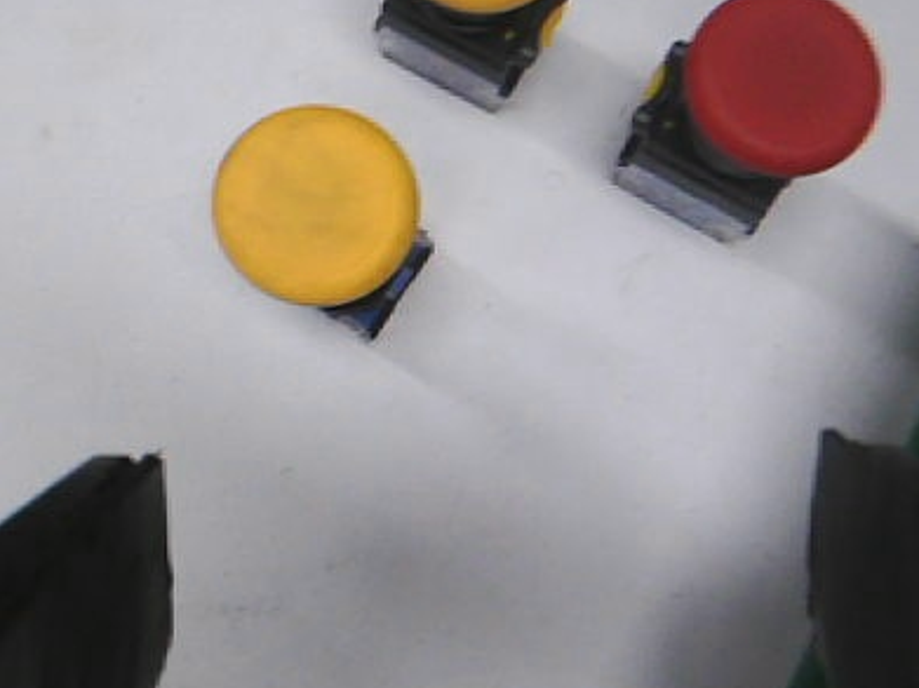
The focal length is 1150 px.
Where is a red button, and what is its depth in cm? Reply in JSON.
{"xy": [781, 64], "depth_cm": 22.4}
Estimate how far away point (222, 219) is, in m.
0.210
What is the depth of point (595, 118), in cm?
29.6
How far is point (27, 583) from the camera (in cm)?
8.4
